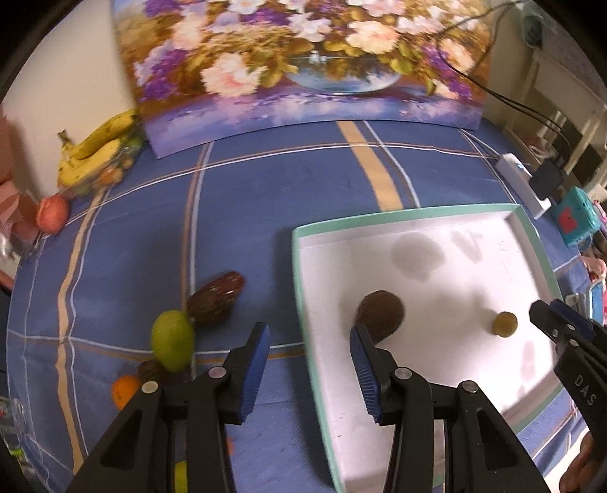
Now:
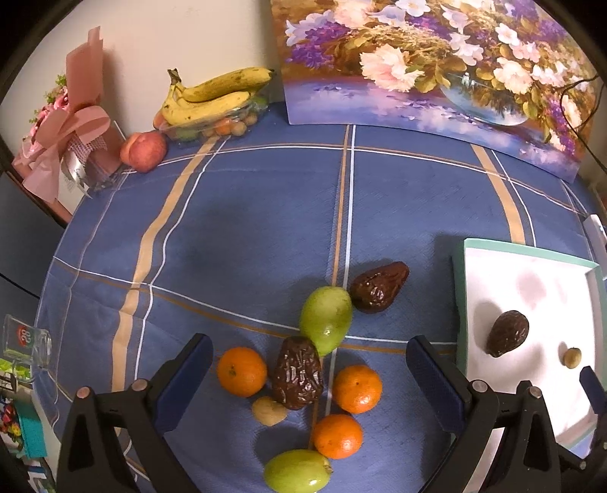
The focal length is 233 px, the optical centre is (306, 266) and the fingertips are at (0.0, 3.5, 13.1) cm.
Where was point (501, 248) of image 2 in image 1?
[358, 223]
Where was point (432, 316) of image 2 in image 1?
[282, 317]
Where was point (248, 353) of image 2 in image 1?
[128, 379]
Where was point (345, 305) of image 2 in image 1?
[178, 325]
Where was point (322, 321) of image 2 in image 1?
[161, 343]
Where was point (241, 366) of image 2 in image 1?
[123, 391]
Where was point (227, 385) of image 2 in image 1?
[118, 407]
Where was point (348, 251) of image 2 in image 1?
[193, 273]
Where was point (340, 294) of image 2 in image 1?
[172, 316]
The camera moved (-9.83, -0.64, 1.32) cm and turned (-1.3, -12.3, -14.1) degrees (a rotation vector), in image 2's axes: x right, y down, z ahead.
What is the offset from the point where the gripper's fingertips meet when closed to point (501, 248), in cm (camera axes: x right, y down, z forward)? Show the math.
In image 1: (358, 223)
Lens distortion: too large to triangulate
Depth by eye ≈ 16.6 cm
Right of the camera ≈ 18.7 cm
Down from the camera ≈ -1.8 cm
Offset = (right, down, depth) - fingertips = (18.7, -1.8, 16.6) - (0.0, 3.5, 13.1) = (18.7, -5.3, 3.5) cm
Between the fingers? no
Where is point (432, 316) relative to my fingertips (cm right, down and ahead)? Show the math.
In image 1: (282, 317)
Lens distortion: too large to triangulate
Depth by eye ≈ 17.6 cm
Right of the camera ≈ 10.7 cm
Down from the camera ≈ 4.3 cm
Offset = (right, down, depth) - fingertips = (10.7, 4.3, 17.6) - (0.0, 3.5, 13.1) = (10.7, 0.8, 4.5) cm
Between the fingers? no
